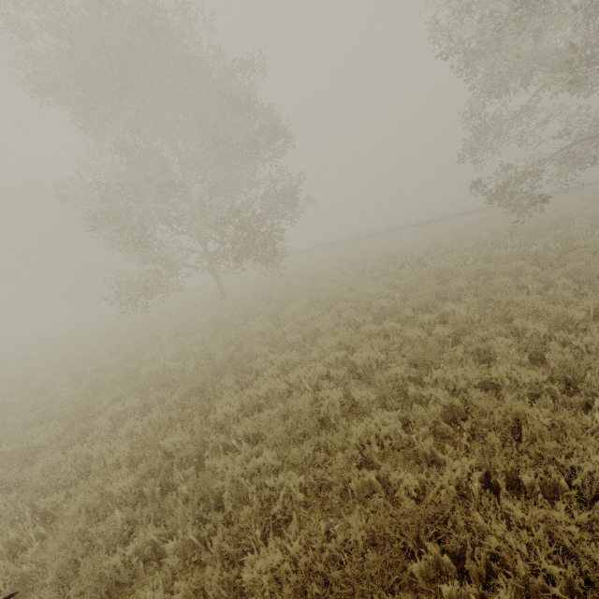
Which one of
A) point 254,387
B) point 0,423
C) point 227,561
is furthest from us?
point 0,423

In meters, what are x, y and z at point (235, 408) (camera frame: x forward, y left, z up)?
(6.30, 1.35, -2.30)

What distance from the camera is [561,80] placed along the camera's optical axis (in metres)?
11.3

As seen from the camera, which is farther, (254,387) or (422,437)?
(254,387)

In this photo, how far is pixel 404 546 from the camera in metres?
3.31

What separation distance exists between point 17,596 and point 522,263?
1462 centimetres

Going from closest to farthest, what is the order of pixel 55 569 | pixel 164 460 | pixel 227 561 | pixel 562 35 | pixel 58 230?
pixel 227 561 < pixel 55 569 < pixel 164 460 < pixel 562 35 < pixel 58 230

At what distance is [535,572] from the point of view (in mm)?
2855

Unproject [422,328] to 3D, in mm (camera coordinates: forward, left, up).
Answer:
(8109, -3332, -773)

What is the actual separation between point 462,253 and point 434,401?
1158 cm

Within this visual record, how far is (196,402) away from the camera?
674 cm

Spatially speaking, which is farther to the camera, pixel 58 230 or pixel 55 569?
pixel 58 230

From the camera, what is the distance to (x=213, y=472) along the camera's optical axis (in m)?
5.25

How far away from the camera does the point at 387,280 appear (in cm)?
1317

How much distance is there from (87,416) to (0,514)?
2.88 m

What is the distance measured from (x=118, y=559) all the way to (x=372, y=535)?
10.5ft

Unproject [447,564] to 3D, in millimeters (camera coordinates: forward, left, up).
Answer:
(3020, -1496, -2675)

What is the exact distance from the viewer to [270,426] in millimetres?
5785

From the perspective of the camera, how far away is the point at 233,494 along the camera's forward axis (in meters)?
4.36

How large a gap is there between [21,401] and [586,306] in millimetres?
18238

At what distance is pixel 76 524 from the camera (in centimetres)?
438

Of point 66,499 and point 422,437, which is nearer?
point 422,437

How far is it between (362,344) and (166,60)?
16.6 meters
